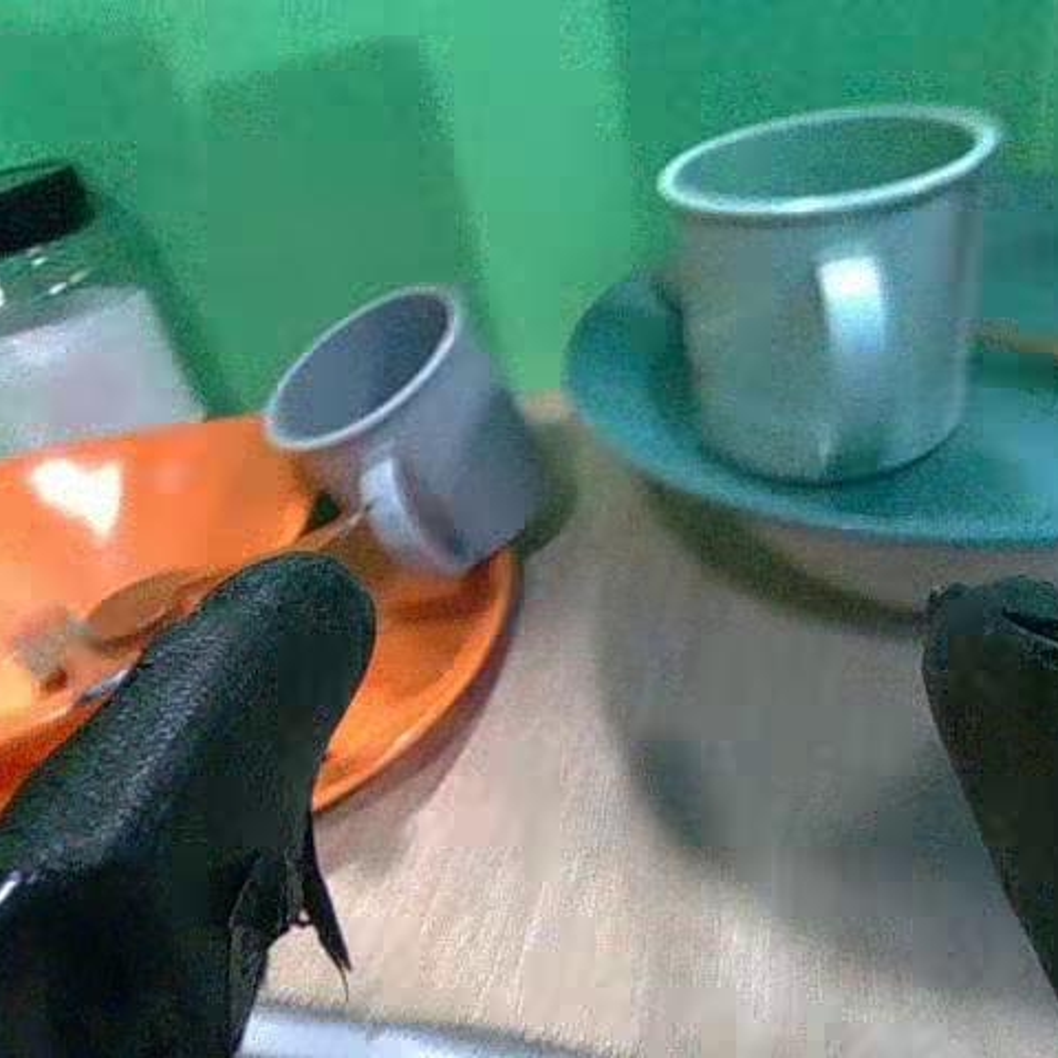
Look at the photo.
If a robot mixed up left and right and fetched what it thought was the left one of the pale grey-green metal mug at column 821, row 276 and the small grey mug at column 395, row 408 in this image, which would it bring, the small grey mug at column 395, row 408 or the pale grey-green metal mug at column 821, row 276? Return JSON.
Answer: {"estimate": "the pale grey-green metal mug"}
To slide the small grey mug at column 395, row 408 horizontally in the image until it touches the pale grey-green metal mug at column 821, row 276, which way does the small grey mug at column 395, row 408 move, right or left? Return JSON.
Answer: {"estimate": "right"}
